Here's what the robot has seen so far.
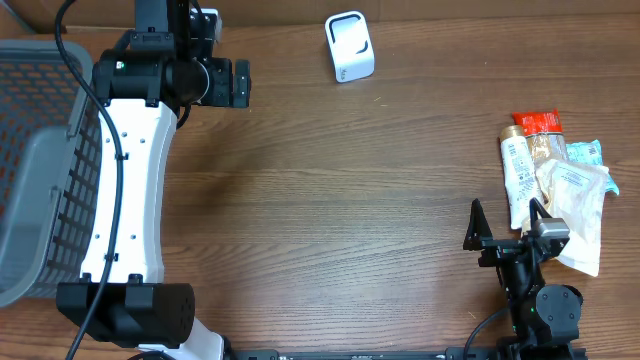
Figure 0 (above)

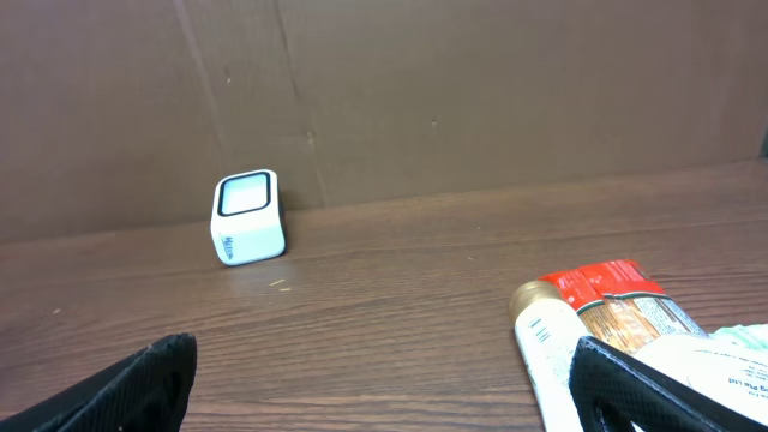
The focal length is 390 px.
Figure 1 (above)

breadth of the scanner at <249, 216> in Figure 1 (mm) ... 93
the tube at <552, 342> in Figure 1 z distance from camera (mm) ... 272
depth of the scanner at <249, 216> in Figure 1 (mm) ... 513
